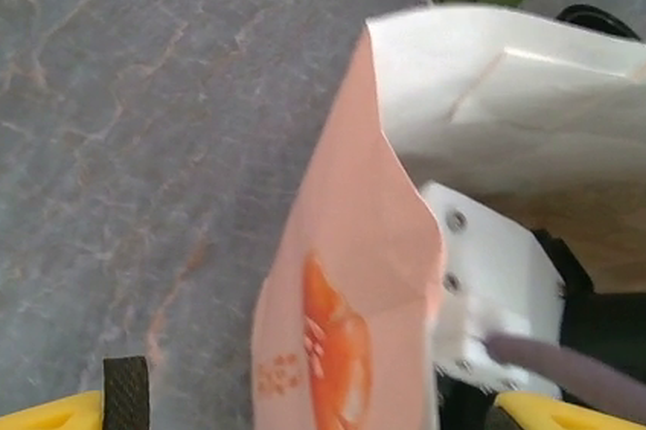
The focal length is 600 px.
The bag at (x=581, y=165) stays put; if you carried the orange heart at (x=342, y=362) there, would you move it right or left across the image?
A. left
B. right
B. right
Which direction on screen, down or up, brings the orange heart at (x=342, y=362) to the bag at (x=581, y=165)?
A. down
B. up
B. up
